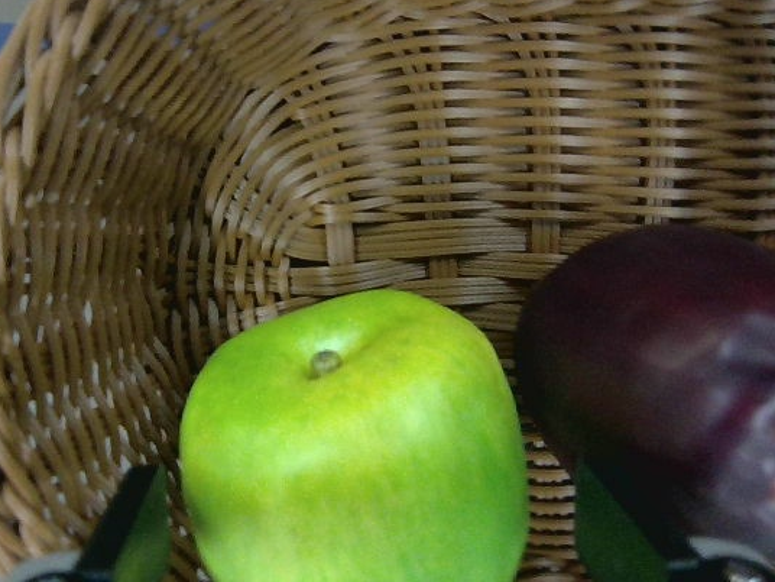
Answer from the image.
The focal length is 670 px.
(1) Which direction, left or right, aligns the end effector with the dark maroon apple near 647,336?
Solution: Right, as far as I can tell.
